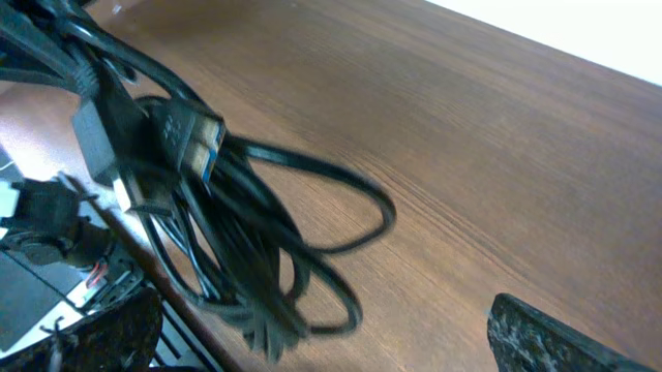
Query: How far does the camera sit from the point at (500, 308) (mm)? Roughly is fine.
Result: ~90mm
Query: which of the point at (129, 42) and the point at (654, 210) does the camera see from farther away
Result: the point at (129, 42)
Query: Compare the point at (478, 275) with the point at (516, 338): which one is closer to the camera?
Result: the point at (516, 338)
